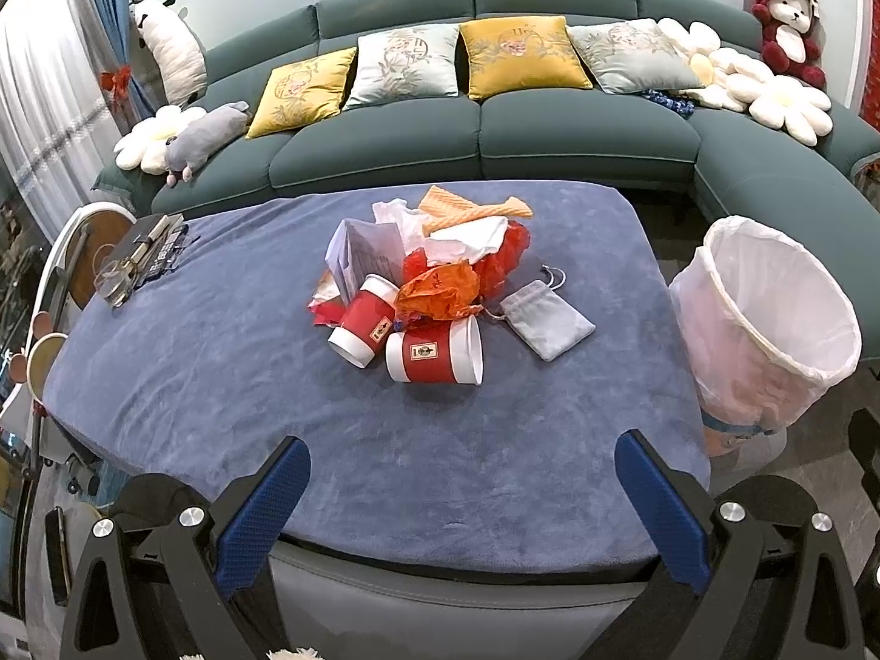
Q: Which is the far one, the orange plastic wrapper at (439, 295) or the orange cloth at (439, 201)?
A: orange cloth
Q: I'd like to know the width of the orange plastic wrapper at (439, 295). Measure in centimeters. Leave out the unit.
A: 4.9
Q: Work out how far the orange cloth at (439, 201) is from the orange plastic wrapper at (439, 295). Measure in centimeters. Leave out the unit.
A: 21.9
